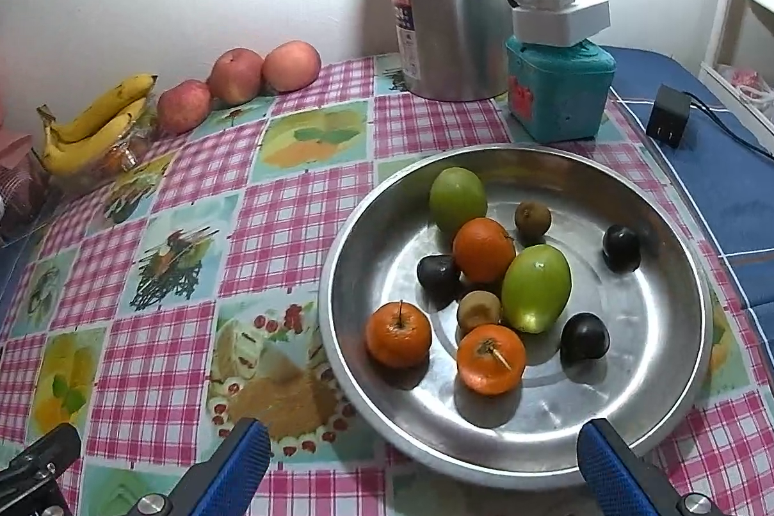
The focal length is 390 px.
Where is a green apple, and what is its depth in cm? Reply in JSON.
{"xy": [538, 281], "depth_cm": 20.4}
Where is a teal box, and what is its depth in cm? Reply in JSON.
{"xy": [559, 88], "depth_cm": 26.1}
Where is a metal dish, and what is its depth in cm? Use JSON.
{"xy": [513, 440], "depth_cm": 19.6}
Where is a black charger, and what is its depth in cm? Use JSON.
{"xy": [669, 116], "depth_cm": 28.4}
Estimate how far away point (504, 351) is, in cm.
19.1
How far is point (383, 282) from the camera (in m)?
0.253
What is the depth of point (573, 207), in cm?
26.8
